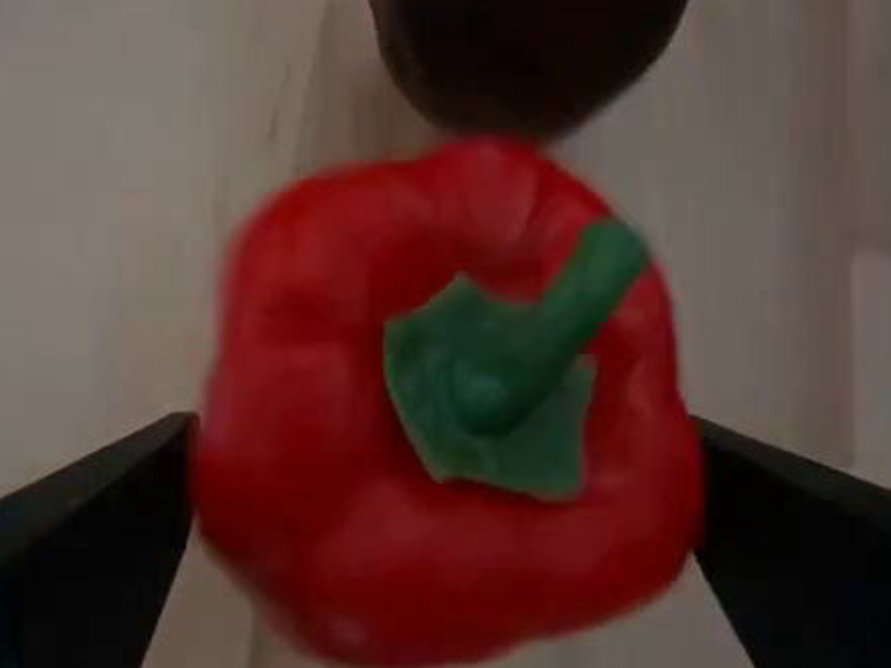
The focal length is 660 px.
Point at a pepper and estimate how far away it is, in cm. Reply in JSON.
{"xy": [442, 401], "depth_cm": 7.9}
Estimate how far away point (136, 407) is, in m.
0.150
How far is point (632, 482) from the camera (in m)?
0.081
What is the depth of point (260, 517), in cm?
7.9
